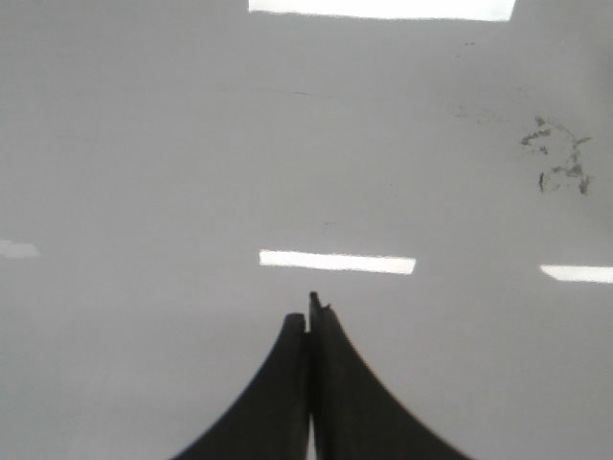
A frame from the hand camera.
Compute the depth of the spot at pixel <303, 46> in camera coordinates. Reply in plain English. In camera coordinates, the spot at pixel <303, 46> has a depth of 14.3 inches.
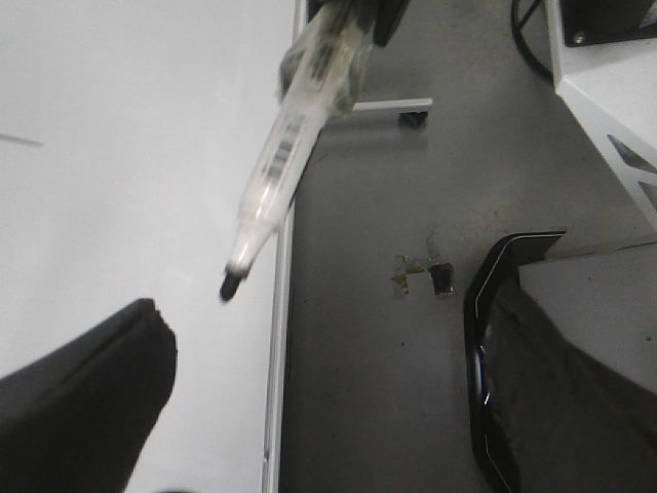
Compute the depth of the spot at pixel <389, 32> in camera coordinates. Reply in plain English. In camera coordinates, the spot at pixel <389, 32> has a depth of 7.1 inches.
